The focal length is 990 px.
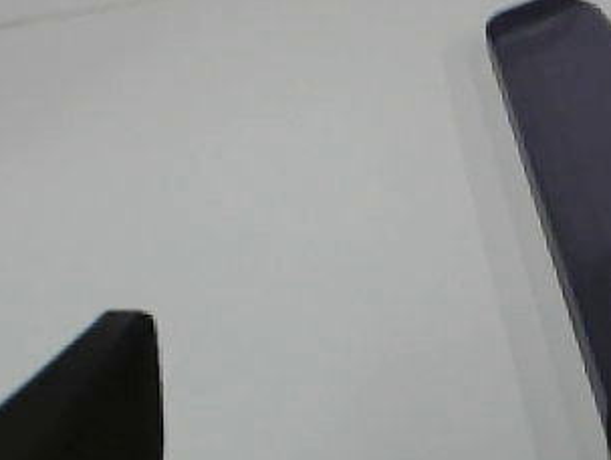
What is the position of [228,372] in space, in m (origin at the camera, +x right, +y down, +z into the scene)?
(-0.036, 0.068, 0.497)

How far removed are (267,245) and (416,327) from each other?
0.099 m

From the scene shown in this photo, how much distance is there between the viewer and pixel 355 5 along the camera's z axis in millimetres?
666

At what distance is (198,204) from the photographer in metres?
0.571

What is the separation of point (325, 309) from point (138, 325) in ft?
1.304

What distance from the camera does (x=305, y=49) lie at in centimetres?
64.4

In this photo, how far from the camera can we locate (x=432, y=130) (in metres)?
0.575

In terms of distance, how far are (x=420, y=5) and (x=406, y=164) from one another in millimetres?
148

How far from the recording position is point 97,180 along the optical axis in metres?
0.600

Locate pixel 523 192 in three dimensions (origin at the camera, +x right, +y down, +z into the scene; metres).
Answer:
(0.118, -0.020, 0.533)

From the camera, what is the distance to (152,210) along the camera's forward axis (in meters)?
0.576

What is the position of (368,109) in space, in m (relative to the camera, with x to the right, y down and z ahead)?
(0.038, -0.072, 0.597)

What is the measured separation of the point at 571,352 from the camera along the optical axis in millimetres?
465

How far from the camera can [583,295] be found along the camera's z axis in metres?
0.481

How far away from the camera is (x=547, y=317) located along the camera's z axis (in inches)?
18.87

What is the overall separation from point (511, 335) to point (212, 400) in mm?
144

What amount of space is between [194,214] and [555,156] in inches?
8.03

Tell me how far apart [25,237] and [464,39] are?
29.0 centimetres
